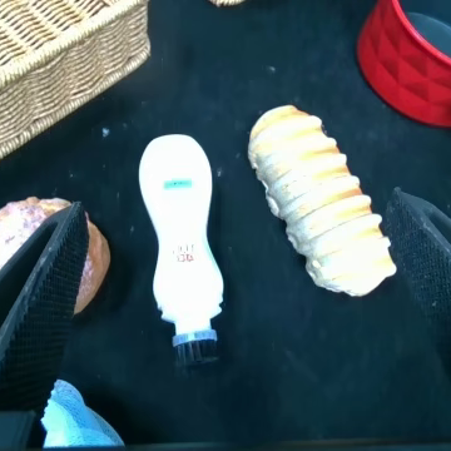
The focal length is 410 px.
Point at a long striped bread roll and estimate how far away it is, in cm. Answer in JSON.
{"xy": [318, 201], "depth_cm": 26.9}
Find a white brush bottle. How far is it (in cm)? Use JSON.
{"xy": [174, 164], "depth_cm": 26.6}
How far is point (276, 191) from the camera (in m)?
0.285
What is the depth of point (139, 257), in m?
0.275
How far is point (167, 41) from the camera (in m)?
0.348
